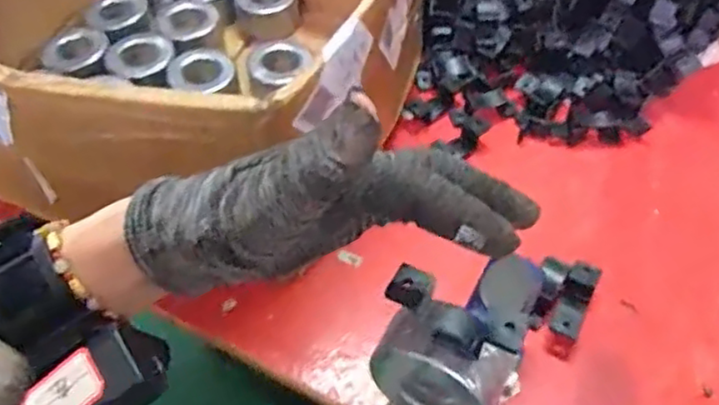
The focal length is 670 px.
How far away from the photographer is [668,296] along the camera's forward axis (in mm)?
501

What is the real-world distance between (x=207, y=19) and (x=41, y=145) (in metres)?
0.239

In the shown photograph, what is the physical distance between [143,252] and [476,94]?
41.9 centimetres

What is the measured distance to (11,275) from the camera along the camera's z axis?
11.32 inches

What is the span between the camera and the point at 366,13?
0.432 metres

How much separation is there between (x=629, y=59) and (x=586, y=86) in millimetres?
44

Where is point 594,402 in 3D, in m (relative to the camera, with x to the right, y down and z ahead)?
(0.159, 0.135, 0.450)

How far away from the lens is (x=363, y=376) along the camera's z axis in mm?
459

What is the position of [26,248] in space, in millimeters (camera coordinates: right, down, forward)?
(-144, 20, 288)

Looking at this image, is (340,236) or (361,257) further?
(361,257)

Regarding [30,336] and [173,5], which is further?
[173,5]

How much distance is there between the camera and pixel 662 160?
58.0 cm

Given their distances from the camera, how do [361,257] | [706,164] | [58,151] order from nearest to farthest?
1. [58,151]
2. [361,257]
3. [706,164]

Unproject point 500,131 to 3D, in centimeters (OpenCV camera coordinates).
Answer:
(12.7, -6.4, 59.7)

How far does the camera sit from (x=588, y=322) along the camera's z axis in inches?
19.12

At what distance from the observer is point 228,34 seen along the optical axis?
2.239 ft

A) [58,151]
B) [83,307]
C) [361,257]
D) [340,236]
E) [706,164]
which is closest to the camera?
[340,236]

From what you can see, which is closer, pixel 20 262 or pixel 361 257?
pixel 20 262

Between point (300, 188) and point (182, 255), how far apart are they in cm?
6.1

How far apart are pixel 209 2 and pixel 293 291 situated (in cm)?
32.6

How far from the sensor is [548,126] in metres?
0.600

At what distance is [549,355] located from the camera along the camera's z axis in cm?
46.9

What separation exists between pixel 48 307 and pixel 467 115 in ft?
1.357
